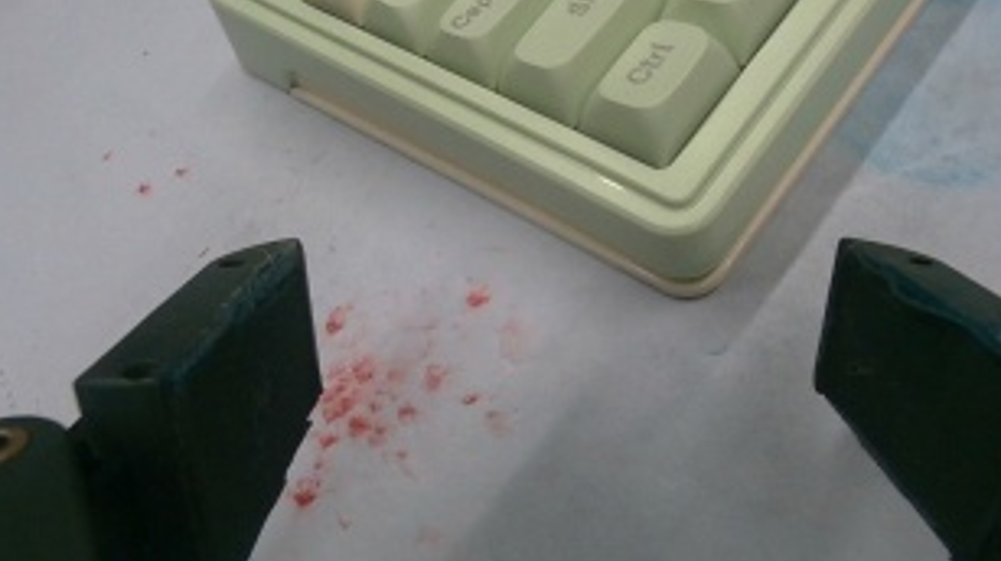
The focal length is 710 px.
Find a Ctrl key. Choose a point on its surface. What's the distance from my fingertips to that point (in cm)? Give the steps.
Where the fingertips would meet: at (563, 299), depth: about 10.8 cm
Ctrl key: at (666, 79), depth: about 11.2 cm
Ahead = object depth - fingertip depth = 11.2 - 10.8 = 0.4 cm
Right of the fingertips: about 1.7 cm
Down from the fingertips: about -3.5 cm
Straight-line distance = sqrt(ahead^2 + right^2 + down^2) = sqrt(0.4^2 + 1.7^2 + (-3.5)^2) = 3.9 cm
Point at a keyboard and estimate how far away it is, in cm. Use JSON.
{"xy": [621, 76], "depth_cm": 11.5}
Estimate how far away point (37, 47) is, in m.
0.24
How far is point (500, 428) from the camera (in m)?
0.13
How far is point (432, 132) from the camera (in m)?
0.14
